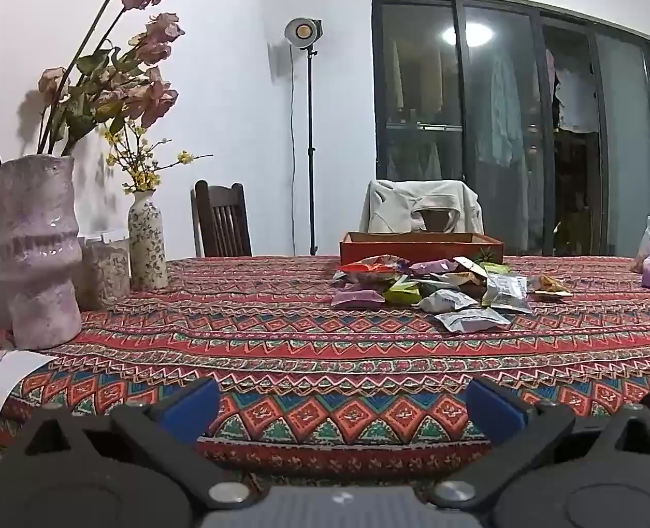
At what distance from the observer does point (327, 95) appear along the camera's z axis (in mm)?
2157

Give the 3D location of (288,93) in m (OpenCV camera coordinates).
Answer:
(-0.221, -0.989, 2.092)

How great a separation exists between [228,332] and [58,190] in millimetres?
285

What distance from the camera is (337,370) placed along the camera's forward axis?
0.35 meters

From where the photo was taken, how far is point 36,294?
378mm

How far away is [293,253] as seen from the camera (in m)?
2.27

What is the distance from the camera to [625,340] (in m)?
0.35

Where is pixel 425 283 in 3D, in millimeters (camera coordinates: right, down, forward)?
(147, 29, 553)

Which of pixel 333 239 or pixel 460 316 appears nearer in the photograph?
pixel 460 316

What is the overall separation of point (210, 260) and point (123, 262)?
41.3 cm

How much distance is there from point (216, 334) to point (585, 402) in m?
0.40

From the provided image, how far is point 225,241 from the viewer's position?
1348mm

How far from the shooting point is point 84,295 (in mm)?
560

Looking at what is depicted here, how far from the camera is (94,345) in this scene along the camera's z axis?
1.314 feet

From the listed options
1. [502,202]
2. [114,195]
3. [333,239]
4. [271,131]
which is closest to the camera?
[114,195]

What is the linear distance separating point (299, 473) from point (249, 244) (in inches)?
52.70

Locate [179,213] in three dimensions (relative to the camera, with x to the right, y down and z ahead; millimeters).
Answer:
(-426, -150, 1071)

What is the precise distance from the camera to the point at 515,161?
248.6 centimetres

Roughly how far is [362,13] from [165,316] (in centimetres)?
234.6

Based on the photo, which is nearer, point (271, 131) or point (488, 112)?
point (271, 131)

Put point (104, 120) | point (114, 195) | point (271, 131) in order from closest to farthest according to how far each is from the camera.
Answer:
point (104, 120) → point (114, 195) → point (271, 131)

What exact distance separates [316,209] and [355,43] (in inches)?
42.67

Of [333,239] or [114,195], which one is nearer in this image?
[114,195]
